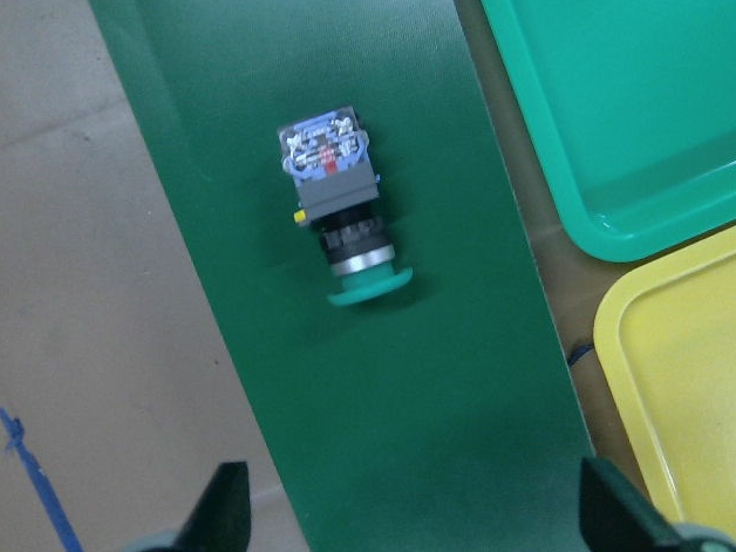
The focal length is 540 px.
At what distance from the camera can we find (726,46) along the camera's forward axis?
304mm

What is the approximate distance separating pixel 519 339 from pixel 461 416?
46mm

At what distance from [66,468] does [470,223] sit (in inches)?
11.23

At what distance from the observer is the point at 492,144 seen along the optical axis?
242mm

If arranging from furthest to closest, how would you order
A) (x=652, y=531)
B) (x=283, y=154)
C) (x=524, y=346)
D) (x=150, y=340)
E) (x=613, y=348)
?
1. (x=150, y=340)
2. (x=613, y=348)
3. (x=524, y=346)
4. (x=283, y=154)
5. (x=652, y=531)

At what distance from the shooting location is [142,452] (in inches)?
13.12

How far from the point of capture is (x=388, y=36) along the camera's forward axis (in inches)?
9.27

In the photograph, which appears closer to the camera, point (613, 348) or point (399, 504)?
point (399, 504)

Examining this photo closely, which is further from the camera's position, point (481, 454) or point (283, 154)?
point (481, 454)

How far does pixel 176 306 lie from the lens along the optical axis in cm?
32.1

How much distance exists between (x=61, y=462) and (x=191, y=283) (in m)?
0.139

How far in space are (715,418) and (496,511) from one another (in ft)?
0.562

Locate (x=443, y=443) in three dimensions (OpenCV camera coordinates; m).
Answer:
(0.036, 0.081, 0.261)

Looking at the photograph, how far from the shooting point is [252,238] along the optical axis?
0.245m

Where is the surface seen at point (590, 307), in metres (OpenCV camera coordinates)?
(0.134, 0.019, 0.325)

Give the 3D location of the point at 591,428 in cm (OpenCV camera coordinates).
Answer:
(14.0, 9.5, 33.7)

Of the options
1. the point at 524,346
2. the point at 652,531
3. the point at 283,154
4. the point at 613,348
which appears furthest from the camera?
the point at 613,348

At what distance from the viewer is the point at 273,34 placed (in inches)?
9.22

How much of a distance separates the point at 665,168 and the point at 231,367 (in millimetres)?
282

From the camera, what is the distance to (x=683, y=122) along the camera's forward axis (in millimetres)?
310

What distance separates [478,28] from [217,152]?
164mm

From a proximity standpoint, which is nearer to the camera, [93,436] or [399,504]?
[399,504]

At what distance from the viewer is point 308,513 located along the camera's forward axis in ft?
0.866
